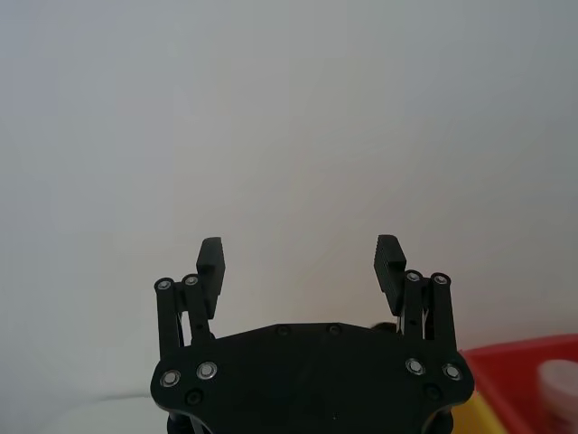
The depth of the surface at (116,264) is 441 mm.
Looking through the camera, the surface at (457,156) is about 437 mm away.
Measured from the camera, the surface at (127,89) is 388 mm away.
From the look of it, the surface at (398,58) is 397 mm from the camera.
In this photo, of the surface at (192,304) and the surface at (539,60), the one closer to the camera is the surface at (192,304).
The camera sees the surface at (261,40) at a depth of 384 mm.
